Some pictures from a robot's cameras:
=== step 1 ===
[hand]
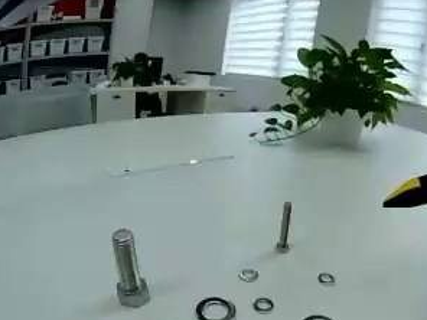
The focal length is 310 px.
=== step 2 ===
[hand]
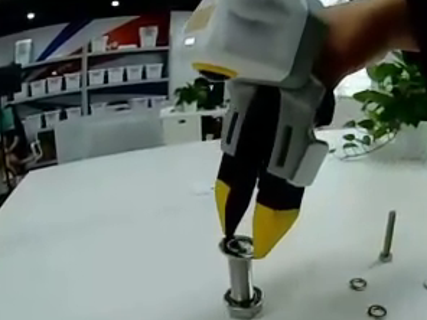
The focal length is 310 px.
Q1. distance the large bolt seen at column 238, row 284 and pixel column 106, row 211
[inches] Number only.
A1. 14.4

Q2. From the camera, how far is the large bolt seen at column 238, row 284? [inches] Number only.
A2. 9.3

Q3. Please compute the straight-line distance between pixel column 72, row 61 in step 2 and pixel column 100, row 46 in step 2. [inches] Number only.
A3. 22.7

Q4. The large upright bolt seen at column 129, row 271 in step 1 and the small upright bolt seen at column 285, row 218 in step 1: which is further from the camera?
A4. small upright bolt

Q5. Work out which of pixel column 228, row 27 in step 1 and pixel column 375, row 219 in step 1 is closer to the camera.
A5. pixel column 375, row 219 in step 1

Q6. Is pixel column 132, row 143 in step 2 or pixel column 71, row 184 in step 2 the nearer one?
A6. pixel column 71, row 184 in step 2

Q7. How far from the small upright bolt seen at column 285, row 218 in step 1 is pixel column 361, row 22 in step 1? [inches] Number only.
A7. 116.9

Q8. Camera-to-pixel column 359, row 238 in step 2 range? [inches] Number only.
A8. 14.0

